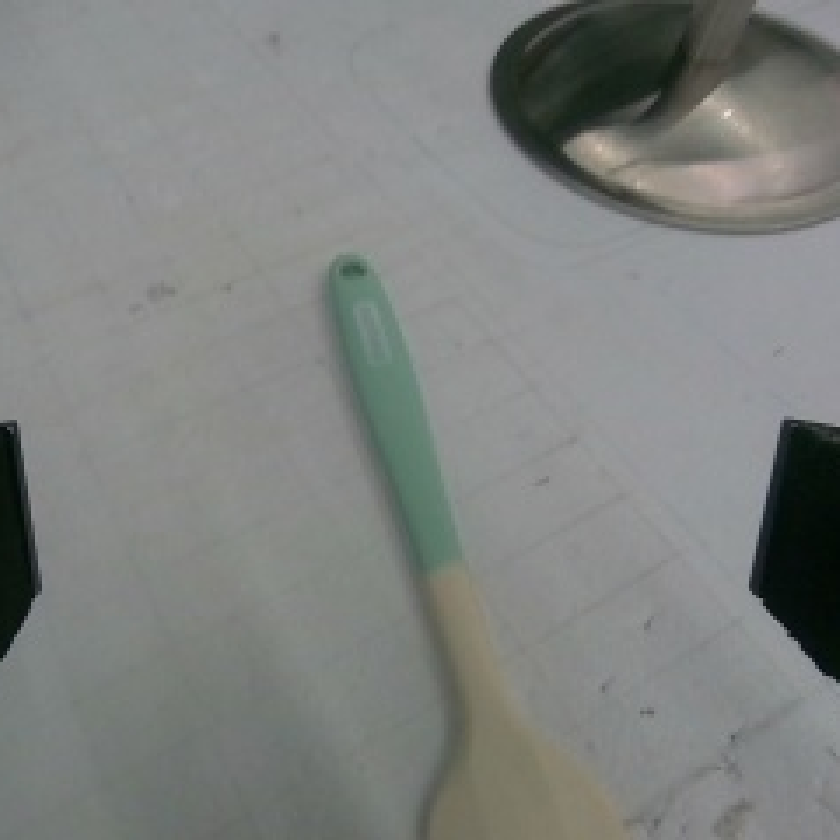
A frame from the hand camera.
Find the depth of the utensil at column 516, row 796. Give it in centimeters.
15.8 cm
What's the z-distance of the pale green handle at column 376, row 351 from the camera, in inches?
8.7 in
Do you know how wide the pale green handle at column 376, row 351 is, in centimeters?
1.6 cm
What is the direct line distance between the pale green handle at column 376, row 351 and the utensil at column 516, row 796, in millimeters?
120 mm
